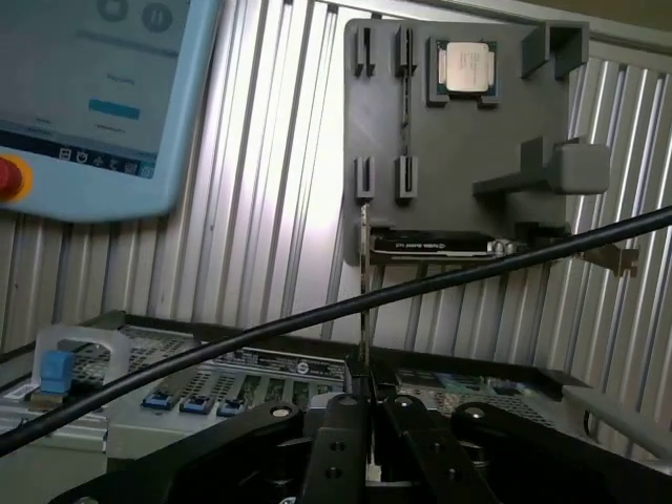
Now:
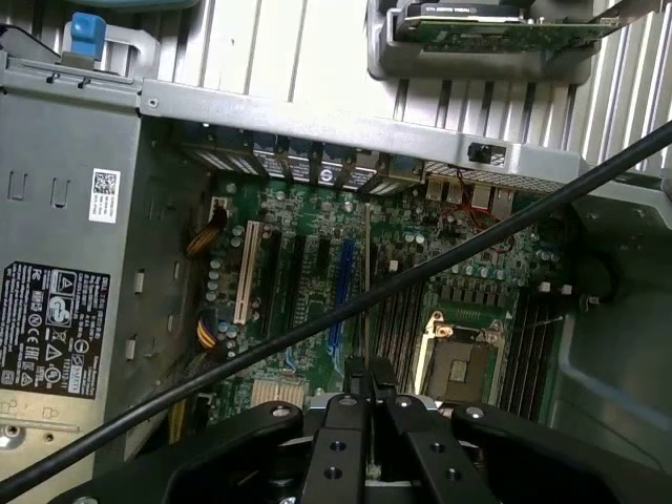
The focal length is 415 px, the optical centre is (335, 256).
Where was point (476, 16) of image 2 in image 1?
[444, 251]
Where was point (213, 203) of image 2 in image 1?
hidden
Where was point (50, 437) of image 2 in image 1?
out of view
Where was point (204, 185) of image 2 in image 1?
hidden
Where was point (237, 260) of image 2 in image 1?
hidden
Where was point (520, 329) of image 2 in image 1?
out of view
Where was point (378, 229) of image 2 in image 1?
hidden
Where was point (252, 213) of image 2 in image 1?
hidden
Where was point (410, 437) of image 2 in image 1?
on the gripper
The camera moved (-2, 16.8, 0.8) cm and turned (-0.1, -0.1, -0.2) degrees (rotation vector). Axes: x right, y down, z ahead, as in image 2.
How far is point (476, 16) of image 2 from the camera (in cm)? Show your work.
Same point in image 1: (444, 251)
Lens distortion: small
With the camera's turn undone = (444, 251) rotated by (0.1, 0.1, 0.2) degrees = (445, 251)
Shift in y = 251 - 16 = 235 px
Pixels from centre = 251 - 256 = -5 px
Depth = (focal length * move down - pixels from centre * move ahead) / shift = (415 * 16.8 - (-5) * 0.8) / 235 = (6972 - (-4)) / 235 = 6976 / 235 = 29.7 cm
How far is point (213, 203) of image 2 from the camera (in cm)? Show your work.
Same point in image 1: hidden, so can't triangulate
Depth ≈ 32.9 cm
